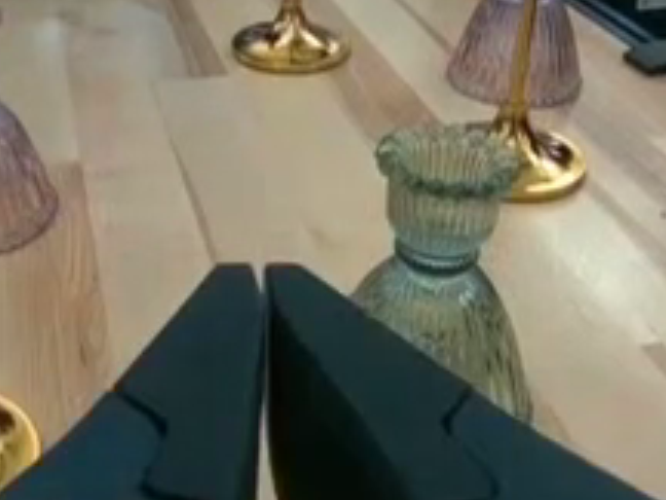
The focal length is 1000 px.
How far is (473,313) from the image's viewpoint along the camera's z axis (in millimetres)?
303

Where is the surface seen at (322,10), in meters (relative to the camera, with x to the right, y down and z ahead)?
(-0.008, -0.155, 0.641)

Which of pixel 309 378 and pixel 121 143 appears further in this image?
pixel 121 143

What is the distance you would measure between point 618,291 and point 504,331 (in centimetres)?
10.1

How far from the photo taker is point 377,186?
456 mm

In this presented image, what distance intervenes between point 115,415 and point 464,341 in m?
0.236

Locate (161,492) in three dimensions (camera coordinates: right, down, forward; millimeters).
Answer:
(-10, 15, 61)

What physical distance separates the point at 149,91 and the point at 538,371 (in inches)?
10.75

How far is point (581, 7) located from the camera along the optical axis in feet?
2.164

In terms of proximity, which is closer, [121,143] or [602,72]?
[121,143]

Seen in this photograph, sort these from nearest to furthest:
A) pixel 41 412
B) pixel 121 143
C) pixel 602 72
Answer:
pixel 41 412
pixel 121 143
pixel 602 72

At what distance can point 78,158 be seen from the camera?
18.33 inches

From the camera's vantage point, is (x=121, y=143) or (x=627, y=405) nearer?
(x=627, y=405)

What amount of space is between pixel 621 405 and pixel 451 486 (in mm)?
295

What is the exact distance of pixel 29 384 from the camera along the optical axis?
334mm

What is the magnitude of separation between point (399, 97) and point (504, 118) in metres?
0.086

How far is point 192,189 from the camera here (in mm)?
446

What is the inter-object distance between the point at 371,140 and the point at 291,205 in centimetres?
7.4

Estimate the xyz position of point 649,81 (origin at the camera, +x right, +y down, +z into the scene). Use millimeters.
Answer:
(167, -92, 563)

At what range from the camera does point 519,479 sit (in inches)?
2.59

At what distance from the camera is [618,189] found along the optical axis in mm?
464

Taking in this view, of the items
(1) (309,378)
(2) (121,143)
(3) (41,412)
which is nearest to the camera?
(1) (309,378)

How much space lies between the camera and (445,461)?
6.8 centimetres
